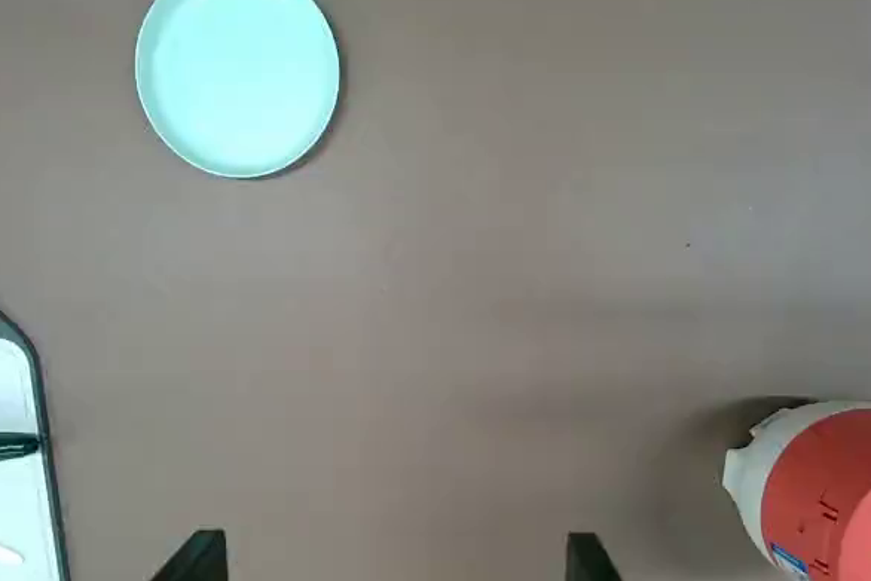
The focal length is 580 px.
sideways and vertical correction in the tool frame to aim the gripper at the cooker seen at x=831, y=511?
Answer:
30.6 cm to the right and 10.2 cm down
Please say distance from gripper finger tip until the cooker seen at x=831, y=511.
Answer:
42.0 cm
